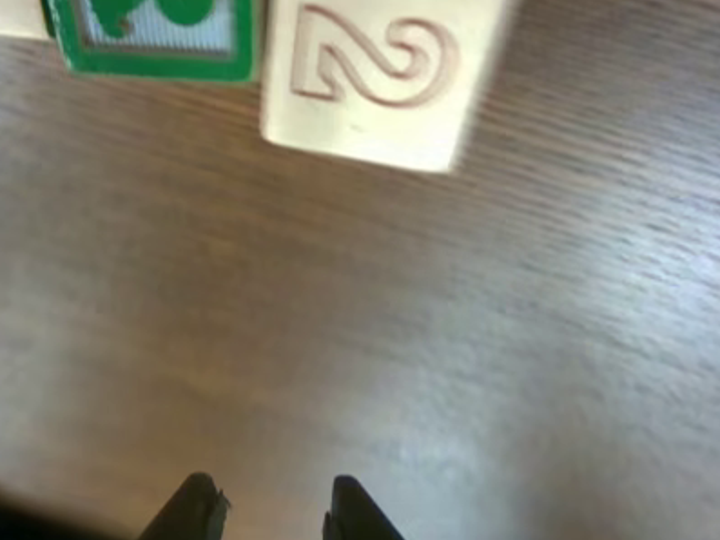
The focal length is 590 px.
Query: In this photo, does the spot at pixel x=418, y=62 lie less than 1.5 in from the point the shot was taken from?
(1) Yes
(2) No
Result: (2) No
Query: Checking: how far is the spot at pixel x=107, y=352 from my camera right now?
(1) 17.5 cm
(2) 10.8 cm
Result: (1) 17.5 cm
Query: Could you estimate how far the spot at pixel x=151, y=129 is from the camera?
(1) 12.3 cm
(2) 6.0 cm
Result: (1) 12.3 cm
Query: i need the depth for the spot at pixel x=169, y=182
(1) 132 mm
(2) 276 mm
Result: (1) 132 mm
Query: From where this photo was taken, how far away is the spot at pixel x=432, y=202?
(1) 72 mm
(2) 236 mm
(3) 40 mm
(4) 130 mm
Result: (4) 130 mm
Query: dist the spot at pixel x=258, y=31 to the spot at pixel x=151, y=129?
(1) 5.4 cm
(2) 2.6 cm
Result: (1) 5.4 cm
